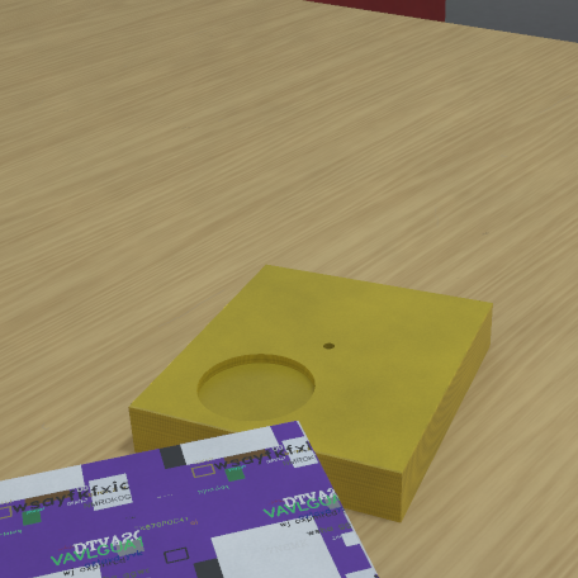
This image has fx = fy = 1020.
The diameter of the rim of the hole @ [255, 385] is 1.8 in.
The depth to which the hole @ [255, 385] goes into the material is 0.2 in.
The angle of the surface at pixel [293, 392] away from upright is 90 deg.
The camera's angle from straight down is 61 deg.
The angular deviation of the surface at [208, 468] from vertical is 90 deg.
